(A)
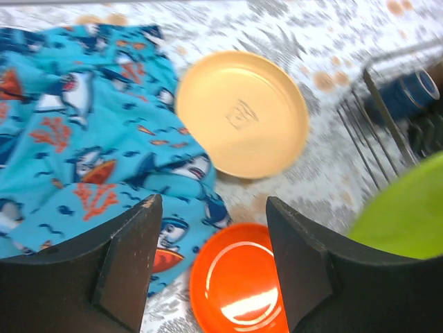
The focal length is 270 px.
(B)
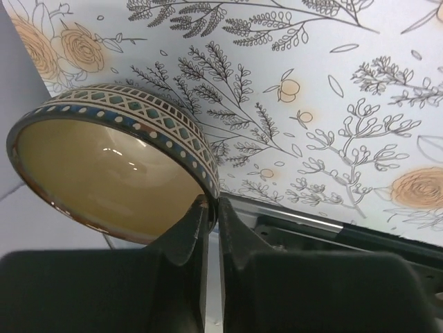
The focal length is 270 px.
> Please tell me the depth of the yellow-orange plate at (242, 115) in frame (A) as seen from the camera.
16.2 in
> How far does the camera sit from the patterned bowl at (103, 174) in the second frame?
6.9 in
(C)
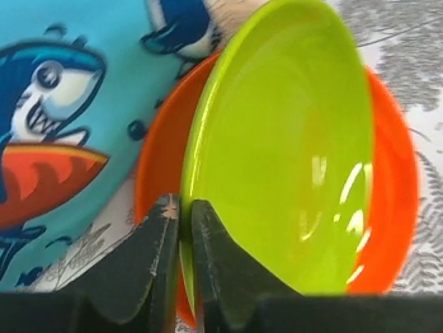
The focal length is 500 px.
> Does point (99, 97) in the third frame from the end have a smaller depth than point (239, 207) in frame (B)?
nope
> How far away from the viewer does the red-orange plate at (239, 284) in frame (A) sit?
13.6 in
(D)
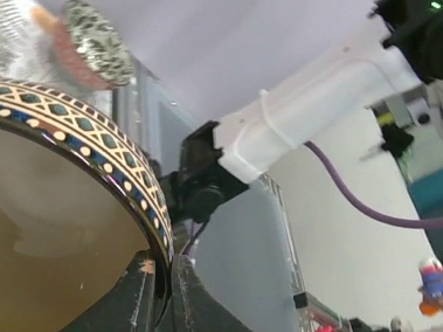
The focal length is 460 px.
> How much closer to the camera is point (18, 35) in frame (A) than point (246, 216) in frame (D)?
21.7 in
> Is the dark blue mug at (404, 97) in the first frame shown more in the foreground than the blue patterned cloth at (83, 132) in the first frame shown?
nope
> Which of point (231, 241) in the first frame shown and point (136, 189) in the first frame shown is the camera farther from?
point (231, 241) in the first frame shown
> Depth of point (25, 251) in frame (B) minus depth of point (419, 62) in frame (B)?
-3.1 in
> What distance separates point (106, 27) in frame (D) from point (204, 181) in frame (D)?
10.2 in
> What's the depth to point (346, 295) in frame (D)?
86.6 in
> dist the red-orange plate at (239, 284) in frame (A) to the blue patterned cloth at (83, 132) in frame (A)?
10.5 in
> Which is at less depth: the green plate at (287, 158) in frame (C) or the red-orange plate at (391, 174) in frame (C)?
the green plate
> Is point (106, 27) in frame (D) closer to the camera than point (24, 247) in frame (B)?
nope
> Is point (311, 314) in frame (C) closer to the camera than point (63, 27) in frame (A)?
yep
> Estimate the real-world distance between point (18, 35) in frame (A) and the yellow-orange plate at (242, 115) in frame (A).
12.0 in
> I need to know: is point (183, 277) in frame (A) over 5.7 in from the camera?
yep
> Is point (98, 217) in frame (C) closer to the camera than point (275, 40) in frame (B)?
nope
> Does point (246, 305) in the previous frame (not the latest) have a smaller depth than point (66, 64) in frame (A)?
yep
